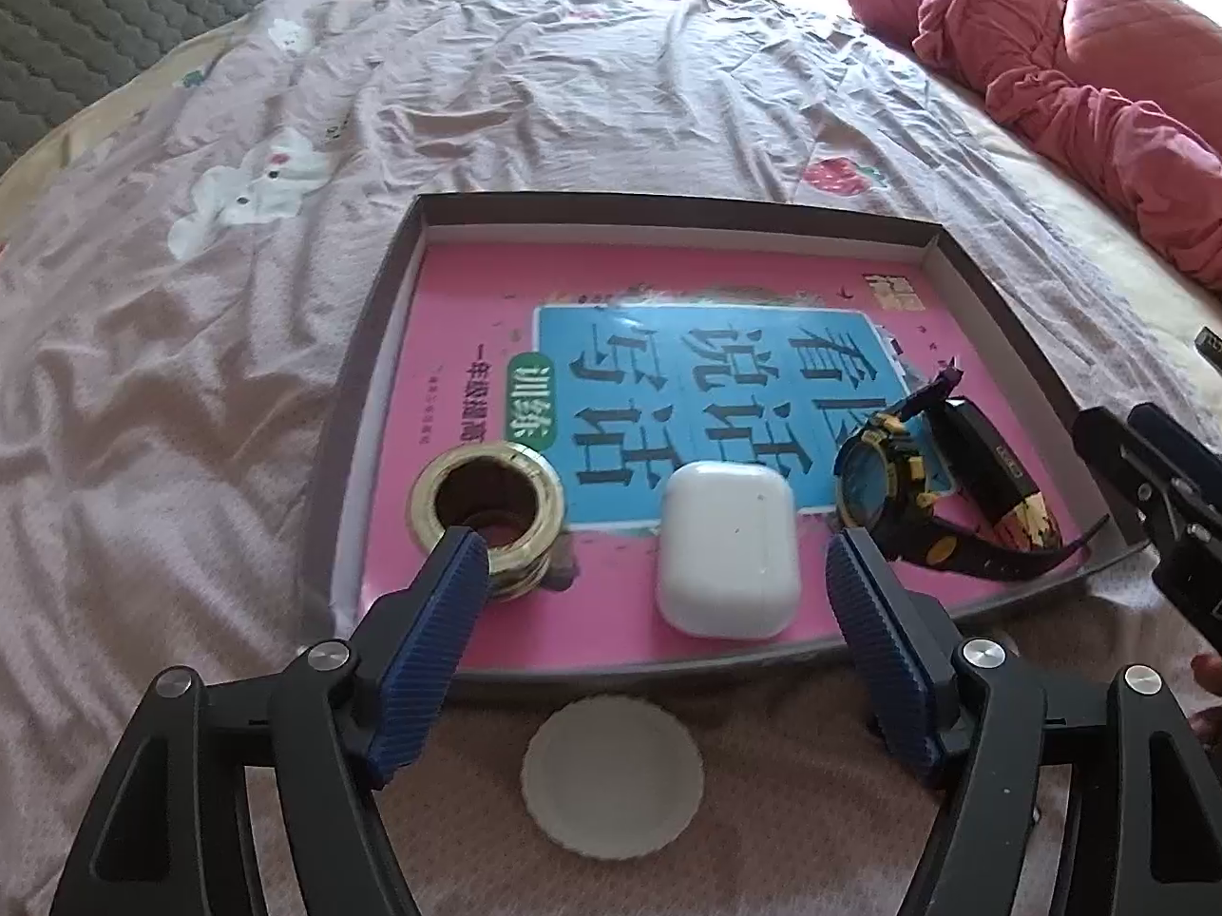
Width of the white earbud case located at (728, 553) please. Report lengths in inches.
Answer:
Maybe 1.7 inches.
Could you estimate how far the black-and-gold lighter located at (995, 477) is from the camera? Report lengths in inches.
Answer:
8.1 inches, roughly.
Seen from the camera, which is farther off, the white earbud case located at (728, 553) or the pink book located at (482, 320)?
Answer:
The pink book is deeper.
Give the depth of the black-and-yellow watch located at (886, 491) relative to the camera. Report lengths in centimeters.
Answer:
17.5 centimeters or so.
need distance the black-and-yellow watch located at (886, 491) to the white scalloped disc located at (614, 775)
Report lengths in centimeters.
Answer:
I get 11.9 centimeters.
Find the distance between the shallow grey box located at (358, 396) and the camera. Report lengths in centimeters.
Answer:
Around 18.8 centimeters.
